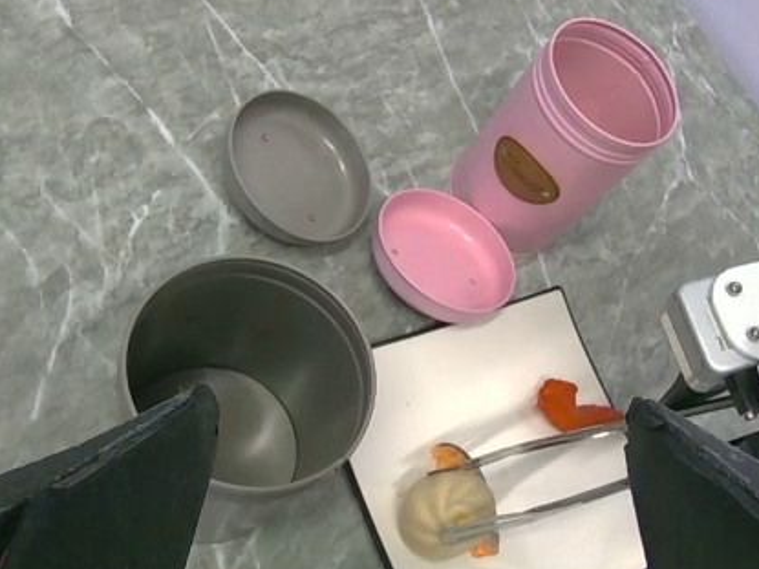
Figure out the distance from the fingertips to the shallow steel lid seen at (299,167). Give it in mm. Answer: 409 millimeters
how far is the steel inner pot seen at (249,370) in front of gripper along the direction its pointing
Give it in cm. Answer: 17.2 centimeters
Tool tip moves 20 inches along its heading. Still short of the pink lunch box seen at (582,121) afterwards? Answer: no
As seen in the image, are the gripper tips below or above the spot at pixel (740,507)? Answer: above
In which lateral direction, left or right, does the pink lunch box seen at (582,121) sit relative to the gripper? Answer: right
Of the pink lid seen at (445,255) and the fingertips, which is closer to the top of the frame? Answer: the pink lid seen at (445,255)
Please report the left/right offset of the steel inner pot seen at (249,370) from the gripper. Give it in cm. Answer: 11.6 centimeters to the left
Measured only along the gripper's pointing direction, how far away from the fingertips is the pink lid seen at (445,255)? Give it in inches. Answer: 12.1 inches
